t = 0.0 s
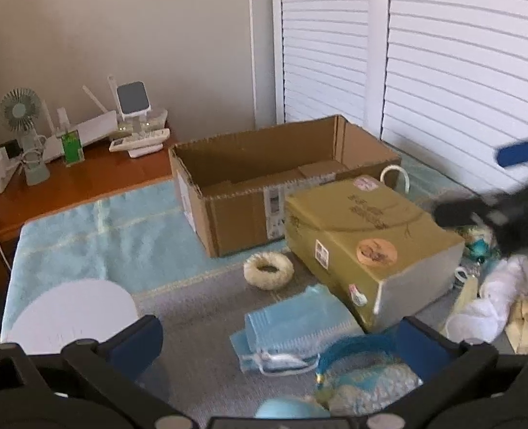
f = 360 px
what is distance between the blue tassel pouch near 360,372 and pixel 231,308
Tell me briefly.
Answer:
Approximately 12.5 centimetres.
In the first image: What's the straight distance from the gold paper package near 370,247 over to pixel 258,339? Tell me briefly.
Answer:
Close to 10.3 centimetres.
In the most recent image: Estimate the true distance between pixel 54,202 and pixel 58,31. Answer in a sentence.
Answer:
I'd say 48.6 centimetres.
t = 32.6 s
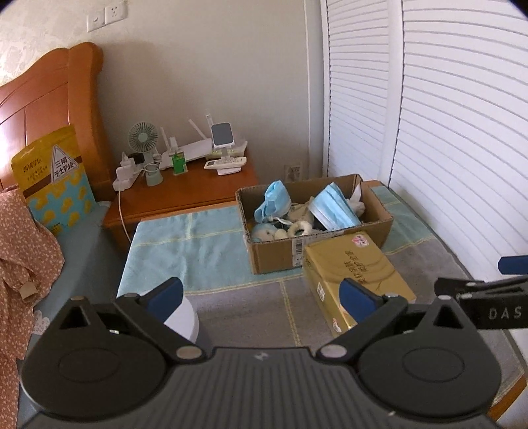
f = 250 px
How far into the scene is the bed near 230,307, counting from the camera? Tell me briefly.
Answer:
Depth: 32.1 centimetres.
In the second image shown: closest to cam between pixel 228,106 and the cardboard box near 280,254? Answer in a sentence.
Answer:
That would be the cardboard box near 280,254.
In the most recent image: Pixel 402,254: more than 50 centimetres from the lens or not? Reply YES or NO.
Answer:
NO
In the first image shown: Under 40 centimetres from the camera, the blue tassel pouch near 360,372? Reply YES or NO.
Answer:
YES
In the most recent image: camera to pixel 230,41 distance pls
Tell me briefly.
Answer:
Roughly 72.1 centimetres from the viewpoint.
